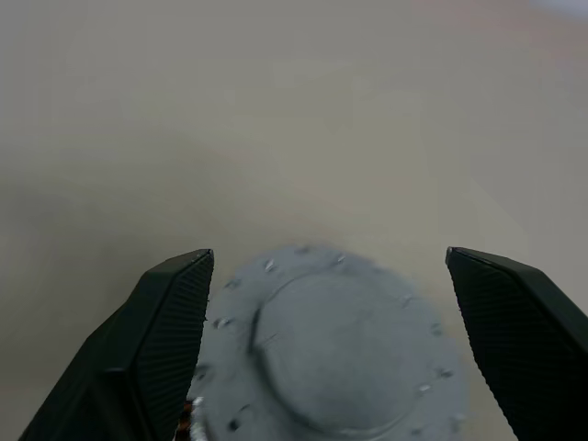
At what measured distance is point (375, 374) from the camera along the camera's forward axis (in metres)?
0.107

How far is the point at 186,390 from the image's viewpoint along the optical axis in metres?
0.076

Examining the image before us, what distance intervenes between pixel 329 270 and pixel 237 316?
1.48 inches

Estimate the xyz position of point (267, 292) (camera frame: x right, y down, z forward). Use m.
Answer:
(-0.008, 0.025, 0.125)

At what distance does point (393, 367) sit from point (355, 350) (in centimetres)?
1.3

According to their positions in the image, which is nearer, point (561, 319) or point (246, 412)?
point (561, 319)

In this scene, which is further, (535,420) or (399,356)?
(399,356)

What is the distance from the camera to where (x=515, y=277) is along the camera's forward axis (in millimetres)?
73

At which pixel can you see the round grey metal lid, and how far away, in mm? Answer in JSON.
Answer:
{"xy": [334, 344], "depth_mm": 112}

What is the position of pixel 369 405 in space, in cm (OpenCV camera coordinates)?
(2.3, 5.3, 10.3)

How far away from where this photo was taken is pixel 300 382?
10.6 cm

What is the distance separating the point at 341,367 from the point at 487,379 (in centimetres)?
4.2

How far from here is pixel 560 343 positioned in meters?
0.060

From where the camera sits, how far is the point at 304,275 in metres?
0.132

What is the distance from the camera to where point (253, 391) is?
107 millimetres

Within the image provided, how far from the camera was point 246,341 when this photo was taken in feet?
0.374
